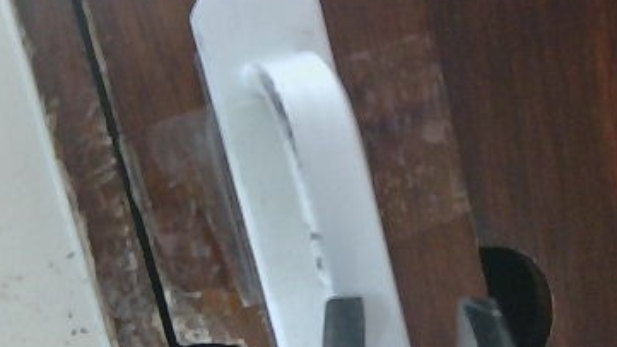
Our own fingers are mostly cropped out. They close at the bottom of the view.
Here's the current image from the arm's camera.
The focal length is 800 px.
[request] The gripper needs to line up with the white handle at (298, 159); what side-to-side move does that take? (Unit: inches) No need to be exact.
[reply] Laterally, the white handle at (298, 159) lies away from the gripper tips by 1 inch to the left.
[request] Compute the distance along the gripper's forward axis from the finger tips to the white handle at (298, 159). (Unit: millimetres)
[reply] Ignoring sideways offset, the white handle at (298, 159) is ahead of the fingertips along the approach axis by 6 millimetres.
